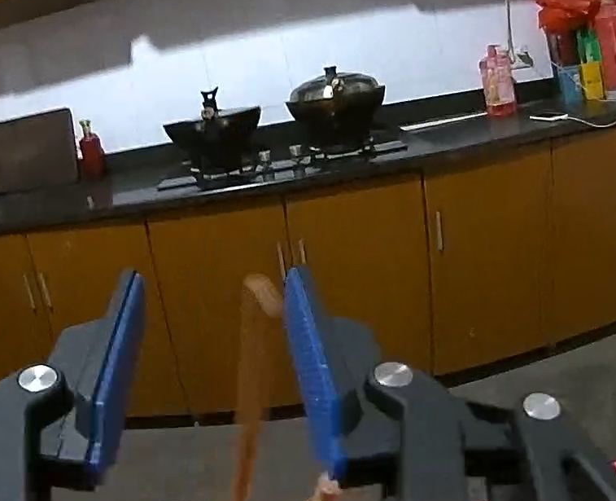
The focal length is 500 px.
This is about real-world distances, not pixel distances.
distance the point at (506, 13) to the point at (271, 209):
1.26 m.
d(the point at (230, 236), the point at (386, 395)):
1.26 m.
nearer of the point at (508, 52) and the point at (364, 283):
The point at (364, 283).
direct distance the point at (508, 52)–the point at (364, 283):
1.11 m.
more distant of the point at (230, 236) / the point at (386, 395):
The point at (230, 236).
